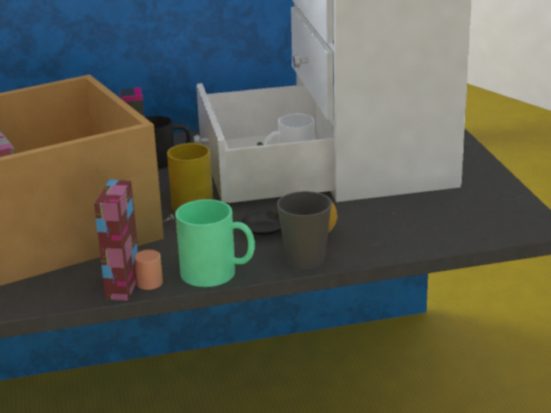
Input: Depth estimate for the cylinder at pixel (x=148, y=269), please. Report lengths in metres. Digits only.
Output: 1.68
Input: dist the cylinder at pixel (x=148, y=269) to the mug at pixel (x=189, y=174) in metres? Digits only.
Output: 0.27
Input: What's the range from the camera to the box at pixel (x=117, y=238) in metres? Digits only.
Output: 1.62
